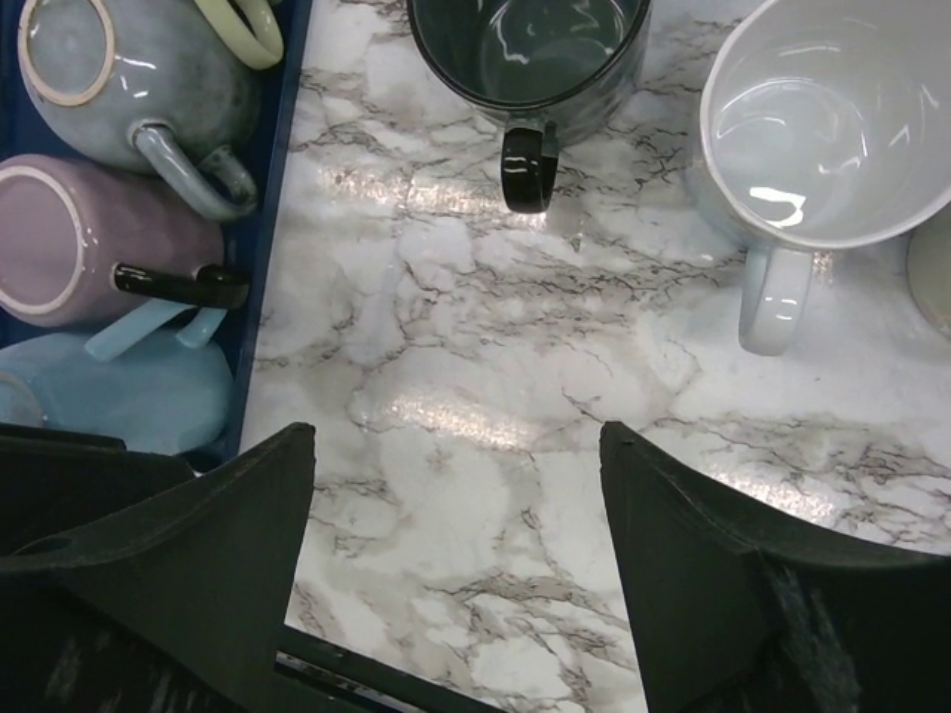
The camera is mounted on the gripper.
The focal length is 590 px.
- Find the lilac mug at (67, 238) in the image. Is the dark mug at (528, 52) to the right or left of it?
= right
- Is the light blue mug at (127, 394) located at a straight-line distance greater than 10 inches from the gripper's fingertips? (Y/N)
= N
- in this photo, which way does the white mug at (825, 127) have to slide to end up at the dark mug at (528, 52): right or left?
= left
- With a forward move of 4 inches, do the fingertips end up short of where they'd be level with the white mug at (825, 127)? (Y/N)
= Y
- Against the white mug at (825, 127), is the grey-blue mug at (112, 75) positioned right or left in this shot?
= left
